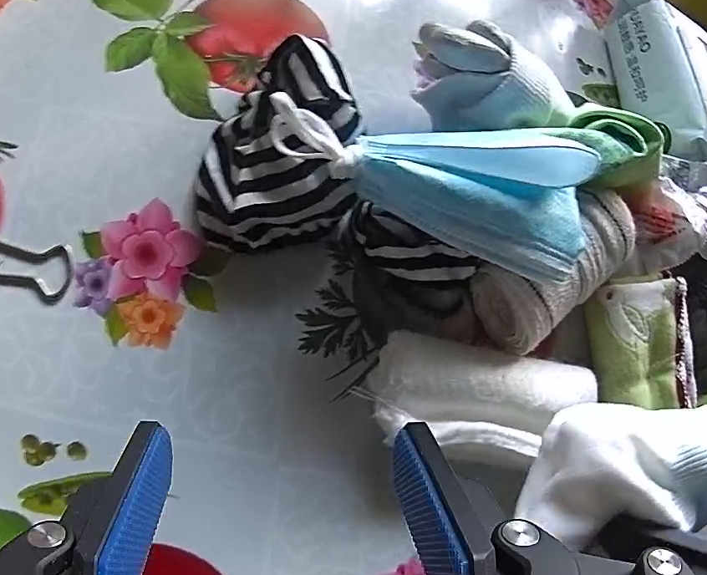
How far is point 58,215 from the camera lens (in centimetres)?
17.5

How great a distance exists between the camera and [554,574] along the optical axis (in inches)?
2.65

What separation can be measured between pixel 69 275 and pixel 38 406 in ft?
0.169

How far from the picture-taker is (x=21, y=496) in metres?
0.149

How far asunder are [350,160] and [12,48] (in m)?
0.169

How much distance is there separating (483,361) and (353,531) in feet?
0.271

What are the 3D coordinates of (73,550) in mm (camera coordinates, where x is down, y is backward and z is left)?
(43, -67, 44)

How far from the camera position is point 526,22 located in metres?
0.277

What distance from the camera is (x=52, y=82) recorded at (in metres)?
0.184

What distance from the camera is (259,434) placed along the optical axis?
0.183 meters

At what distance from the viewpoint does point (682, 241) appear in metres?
0.211

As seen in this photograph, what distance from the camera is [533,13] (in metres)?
0.282

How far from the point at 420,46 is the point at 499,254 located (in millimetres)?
134

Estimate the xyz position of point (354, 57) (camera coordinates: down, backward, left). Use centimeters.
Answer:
(-11.1, -23.1, -0.3)

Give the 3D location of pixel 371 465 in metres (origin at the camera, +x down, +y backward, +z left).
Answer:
(0.069, -0.193, -0.008)

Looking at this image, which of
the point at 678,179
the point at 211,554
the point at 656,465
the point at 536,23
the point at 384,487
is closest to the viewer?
the point at 656,465

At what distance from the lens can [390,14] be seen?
0.802 feet

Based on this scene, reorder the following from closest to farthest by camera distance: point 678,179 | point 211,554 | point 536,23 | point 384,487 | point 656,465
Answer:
1. point 656,465
2. point 211,554
3. point 384,487
4. point 678,179
5. point 536,23

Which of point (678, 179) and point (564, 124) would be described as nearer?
point (564, 124)

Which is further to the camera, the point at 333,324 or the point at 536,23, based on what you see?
the point at 536,23

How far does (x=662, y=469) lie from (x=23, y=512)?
0.216m

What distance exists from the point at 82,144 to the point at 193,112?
0.049 meters

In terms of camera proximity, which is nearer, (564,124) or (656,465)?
(656,465)
